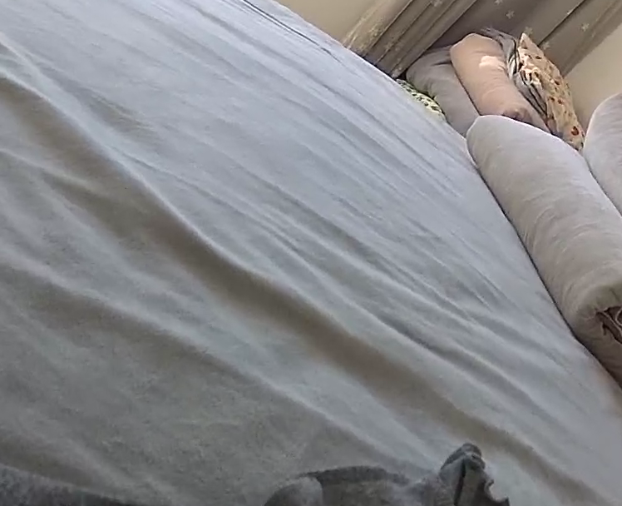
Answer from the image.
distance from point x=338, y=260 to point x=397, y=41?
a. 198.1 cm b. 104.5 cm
a

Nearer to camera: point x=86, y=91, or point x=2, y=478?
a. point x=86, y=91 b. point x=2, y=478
b

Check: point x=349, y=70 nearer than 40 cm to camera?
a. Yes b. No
b

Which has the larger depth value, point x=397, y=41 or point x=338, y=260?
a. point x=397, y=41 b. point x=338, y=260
a

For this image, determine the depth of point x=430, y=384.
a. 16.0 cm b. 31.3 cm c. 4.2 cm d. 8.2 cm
b

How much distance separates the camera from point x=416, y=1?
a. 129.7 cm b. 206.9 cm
b

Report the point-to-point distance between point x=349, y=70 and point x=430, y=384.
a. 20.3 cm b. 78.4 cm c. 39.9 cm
b

